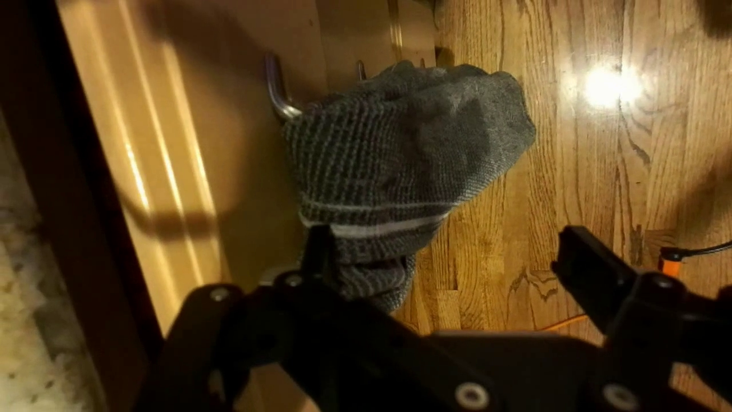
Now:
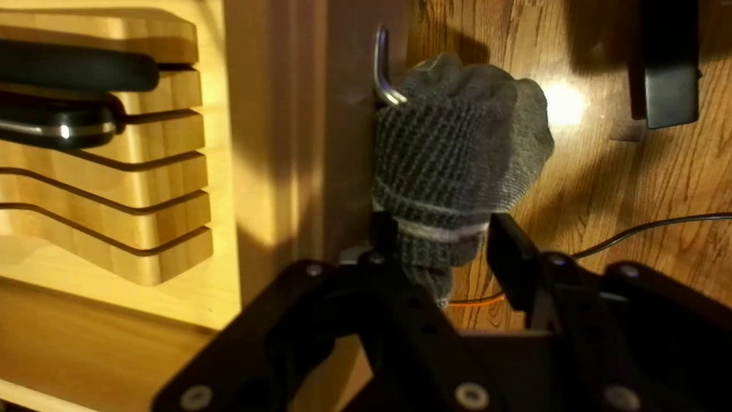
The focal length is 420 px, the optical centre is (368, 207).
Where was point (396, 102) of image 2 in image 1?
moved
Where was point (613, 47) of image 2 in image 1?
out of view
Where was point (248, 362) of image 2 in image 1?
on the gripper
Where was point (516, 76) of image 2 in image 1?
[639, 54]
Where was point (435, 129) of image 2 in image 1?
moved
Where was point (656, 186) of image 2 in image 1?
out of view
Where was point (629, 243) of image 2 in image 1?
out of view
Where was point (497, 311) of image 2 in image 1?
hidden
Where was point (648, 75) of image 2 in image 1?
out of view
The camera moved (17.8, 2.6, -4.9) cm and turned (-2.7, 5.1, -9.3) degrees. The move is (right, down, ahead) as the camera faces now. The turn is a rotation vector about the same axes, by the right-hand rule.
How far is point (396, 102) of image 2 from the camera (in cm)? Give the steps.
In image 1: it moved, so can't triangulate
Depth ≈ 16.6 cm
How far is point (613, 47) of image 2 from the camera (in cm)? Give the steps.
In image 1: out of view, so can't triangulate
Depth ≈ 81.3 cm
